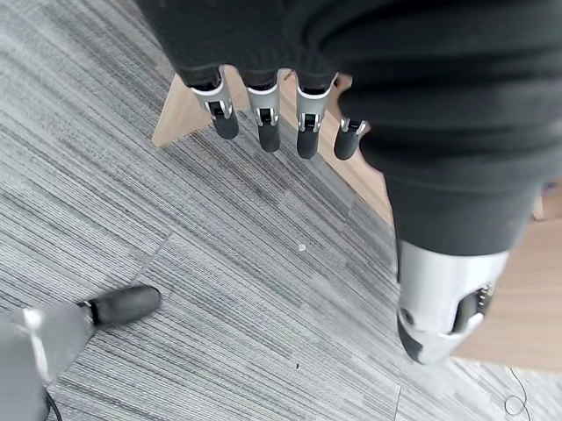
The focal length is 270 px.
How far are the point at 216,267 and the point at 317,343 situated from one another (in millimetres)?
367

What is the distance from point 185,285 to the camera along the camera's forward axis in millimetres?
615

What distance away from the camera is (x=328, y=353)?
31.58 inches

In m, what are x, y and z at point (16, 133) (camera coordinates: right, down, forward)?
(-0.494, -0.164, 0.499)

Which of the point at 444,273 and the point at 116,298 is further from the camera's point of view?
the point at 116,298

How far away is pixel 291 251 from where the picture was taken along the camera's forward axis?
2.610 ft

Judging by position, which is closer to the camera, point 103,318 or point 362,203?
point 103,318

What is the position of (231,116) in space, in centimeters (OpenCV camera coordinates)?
(-3.2, -6.1, 15.6)

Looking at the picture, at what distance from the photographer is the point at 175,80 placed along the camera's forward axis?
1.390ft

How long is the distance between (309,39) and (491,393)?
1.761 metres

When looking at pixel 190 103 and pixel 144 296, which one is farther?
pixel 144 296

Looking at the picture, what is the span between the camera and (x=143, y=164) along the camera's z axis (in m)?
0.612

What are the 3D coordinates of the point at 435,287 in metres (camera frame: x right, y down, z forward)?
(0.043, 0.019, 0.082)

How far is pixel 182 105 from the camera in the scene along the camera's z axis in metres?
0.475

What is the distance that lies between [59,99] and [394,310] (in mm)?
1108

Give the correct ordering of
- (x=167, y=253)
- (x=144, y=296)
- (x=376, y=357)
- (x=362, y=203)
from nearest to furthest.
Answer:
(x=144, y=296), (x=167, y=253), (x=376, y=357), (x=362, y=203)

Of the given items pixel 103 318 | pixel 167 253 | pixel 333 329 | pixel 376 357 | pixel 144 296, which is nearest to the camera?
pixel 103 318

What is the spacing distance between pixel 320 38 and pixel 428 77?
26mm

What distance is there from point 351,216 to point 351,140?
835 millimetres

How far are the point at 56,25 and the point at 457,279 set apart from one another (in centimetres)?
83.1

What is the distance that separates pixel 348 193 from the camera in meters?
0.985

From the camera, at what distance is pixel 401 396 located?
3.103ft

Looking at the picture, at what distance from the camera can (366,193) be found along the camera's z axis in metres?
1.001
